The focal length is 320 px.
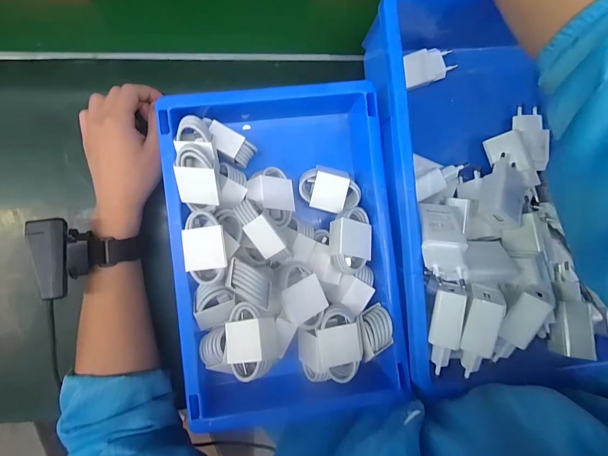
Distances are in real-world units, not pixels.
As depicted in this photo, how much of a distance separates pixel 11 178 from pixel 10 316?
0.17 meters

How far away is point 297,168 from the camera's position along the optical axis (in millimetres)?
373

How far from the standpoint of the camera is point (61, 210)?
0.33 meters

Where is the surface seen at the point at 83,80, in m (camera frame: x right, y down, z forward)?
(-0.247, -0.165, 0.332)

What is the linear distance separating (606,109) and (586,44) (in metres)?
0.05

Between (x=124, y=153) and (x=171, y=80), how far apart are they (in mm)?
127

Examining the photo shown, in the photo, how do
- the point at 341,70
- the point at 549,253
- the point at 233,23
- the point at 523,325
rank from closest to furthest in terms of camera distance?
the point at 523,325, the point at 549,253, the point at 341,70, the point at 233,23

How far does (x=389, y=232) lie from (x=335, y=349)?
0.12 meters

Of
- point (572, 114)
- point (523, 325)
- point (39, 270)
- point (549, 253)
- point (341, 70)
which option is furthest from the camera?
point (341, 70)

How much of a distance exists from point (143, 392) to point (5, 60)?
1.258ft

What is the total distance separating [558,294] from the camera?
32.0cm

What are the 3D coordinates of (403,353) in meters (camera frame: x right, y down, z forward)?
(0.092, 0.117, 0.319)

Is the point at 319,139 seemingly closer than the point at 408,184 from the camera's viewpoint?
No

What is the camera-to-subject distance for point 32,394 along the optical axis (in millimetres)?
379

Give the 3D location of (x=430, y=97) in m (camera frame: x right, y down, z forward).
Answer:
(0.149, -0.158, 0.389)

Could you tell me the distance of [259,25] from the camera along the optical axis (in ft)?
1.64

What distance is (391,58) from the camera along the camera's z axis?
28.2 centimetres

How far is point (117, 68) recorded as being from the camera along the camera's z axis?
1.105 ft

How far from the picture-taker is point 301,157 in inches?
14.62

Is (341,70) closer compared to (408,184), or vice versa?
(408,184)

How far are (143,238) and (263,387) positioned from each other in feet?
0.69

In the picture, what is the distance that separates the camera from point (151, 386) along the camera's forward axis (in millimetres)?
302

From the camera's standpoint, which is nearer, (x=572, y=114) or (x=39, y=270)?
(x=572, y=114)
